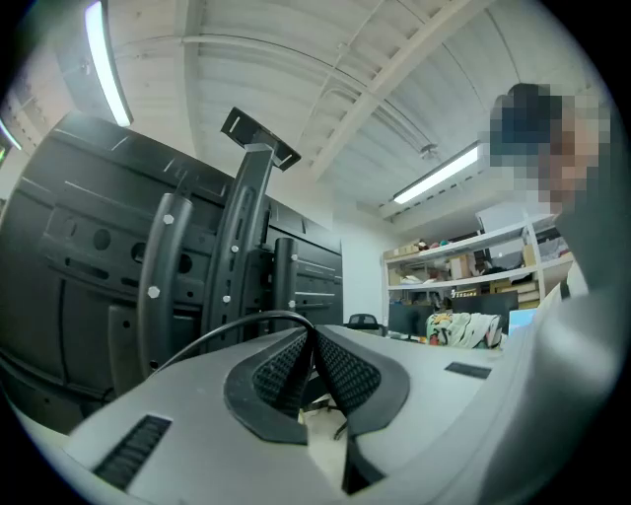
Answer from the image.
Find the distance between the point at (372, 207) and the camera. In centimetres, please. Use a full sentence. In camera coordinates, the point at (372, 207) has a depth of 282.5 centimetres.
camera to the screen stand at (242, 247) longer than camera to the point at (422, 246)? no
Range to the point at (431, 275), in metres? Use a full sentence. The point at (431, 275) appears at a camera distance of 2.277 metres.
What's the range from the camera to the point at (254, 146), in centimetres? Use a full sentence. In this image, the depth of the point at (254, 146) is roughly 31.6 centimetres.
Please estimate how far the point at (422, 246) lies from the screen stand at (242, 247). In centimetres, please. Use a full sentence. The real-world distance between the point at (422, 246) and the screen stand at (242, 247) is approximately 251.8 centimetres.
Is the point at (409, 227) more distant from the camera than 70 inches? yes
